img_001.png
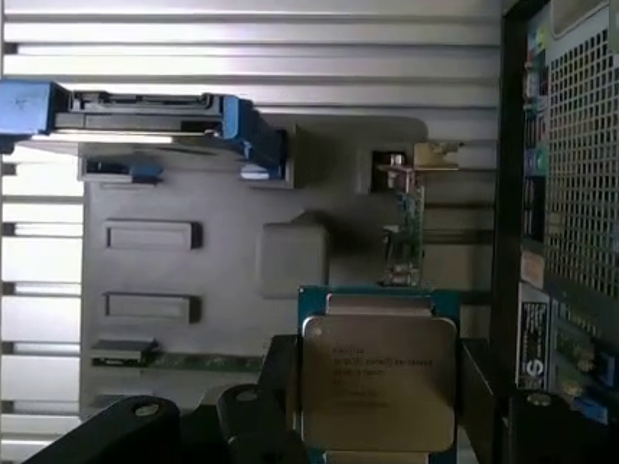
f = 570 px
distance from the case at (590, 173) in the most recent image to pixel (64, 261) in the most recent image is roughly 32.0 cm
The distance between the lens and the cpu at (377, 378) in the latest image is 13.9 cm.
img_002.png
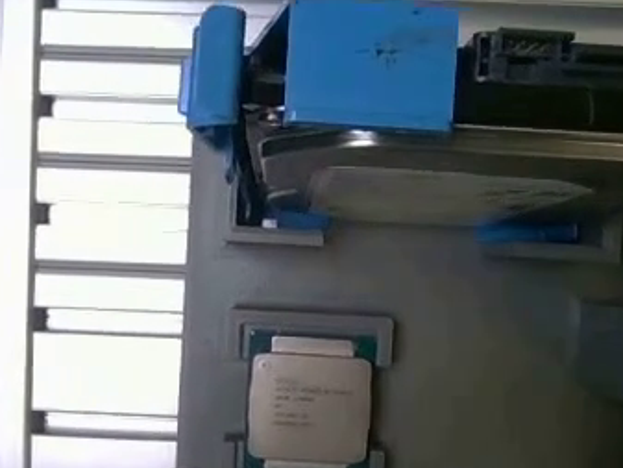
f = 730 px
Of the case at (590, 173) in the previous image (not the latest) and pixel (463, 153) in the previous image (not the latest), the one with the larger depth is pixel (463, 153) in the previous image (not the latest).
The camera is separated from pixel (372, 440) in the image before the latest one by 14.0 cm.
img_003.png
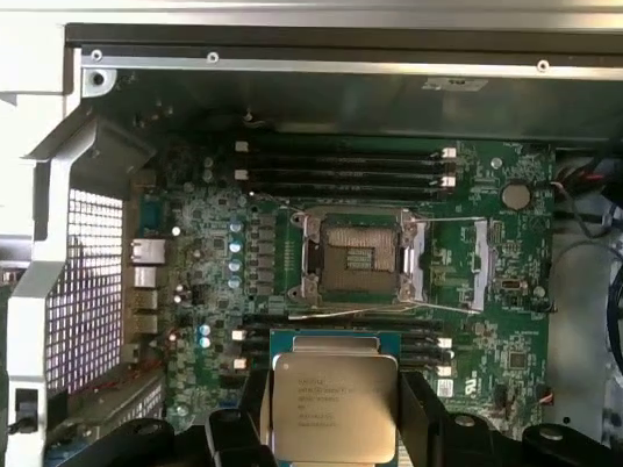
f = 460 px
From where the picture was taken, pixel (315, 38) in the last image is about 19.5 cm away.
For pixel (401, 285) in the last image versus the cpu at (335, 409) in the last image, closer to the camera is the cpu at (335, 409) in the last image.
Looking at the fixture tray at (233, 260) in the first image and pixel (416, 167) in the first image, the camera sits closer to pixel (416, 167) in the first image.
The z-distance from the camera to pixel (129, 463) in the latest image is 8.3 cm.
